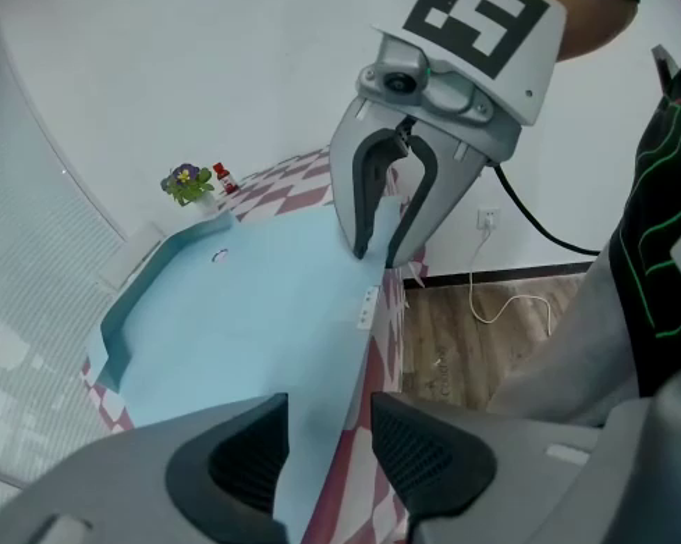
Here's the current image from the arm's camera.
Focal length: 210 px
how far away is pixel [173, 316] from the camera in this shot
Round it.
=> 19 cm
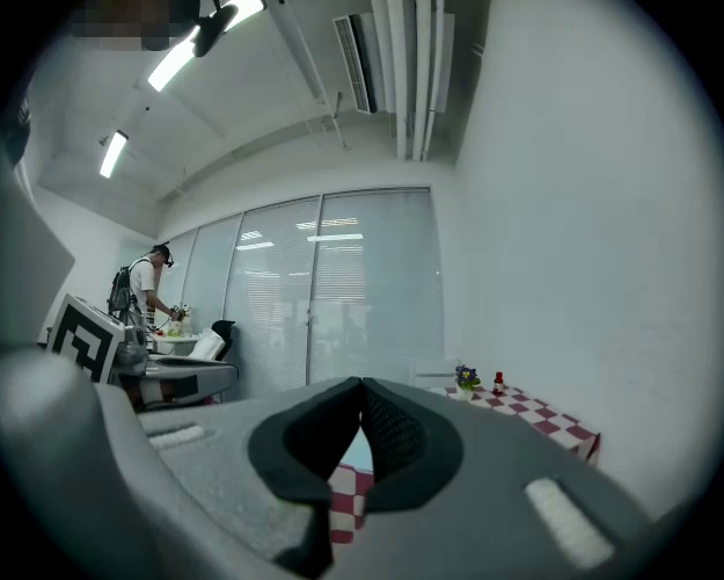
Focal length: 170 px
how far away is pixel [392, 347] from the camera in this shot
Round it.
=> 130 cm
